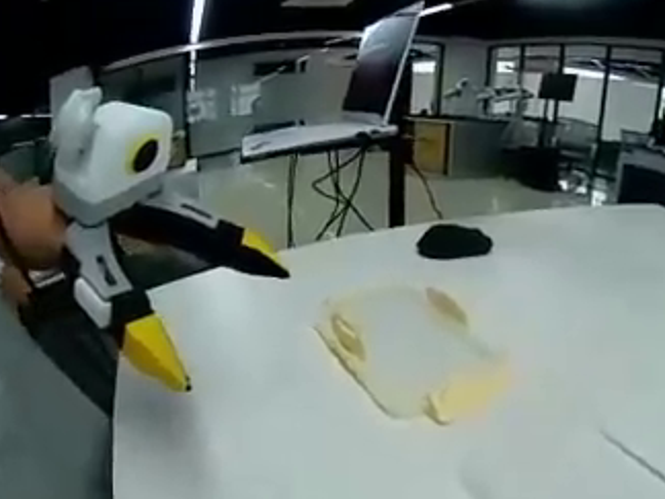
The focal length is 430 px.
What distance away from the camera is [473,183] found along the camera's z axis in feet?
15.276

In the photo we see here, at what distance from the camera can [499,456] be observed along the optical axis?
22.8cm

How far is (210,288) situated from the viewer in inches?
20.96

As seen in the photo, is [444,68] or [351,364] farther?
[444,68]

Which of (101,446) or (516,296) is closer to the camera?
(101,446)

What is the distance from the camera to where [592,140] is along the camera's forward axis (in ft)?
15.325

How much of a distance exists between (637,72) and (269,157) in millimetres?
5524

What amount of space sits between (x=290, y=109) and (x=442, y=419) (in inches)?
220.84

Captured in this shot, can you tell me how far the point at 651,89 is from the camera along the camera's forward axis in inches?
159.86

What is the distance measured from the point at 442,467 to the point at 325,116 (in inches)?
222.06

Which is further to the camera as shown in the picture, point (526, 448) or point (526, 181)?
point (526, 181)

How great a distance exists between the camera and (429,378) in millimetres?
312

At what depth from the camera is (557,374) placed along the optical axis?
0.977 feet

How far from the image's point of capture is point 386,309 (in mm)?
425

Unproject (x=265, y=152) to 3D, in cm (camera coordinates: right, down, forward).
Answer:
(-11.4, -15.9, 69.5)

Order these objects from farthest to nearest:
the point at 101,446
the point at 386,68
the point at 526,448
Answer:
1. the point at 386,68
2. the point at 101,446
3. the point at 526,448

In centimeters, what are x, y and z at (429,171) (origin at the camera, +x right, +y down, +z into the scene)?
(109.6, -94.2, 499.3)

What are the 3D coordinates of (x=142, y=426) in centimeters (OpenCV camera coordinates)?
(-15.7, 12.2, 29.8)

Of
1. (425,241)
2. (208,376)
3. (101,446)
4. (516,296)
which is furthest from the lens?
(425,241)

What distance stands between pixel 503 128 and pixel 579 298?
4951mm

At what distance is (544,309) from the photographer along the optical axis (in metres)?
0.401

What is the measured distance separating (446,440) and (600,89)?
587.0 centimetres

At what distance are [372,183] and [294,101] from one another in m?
1.901
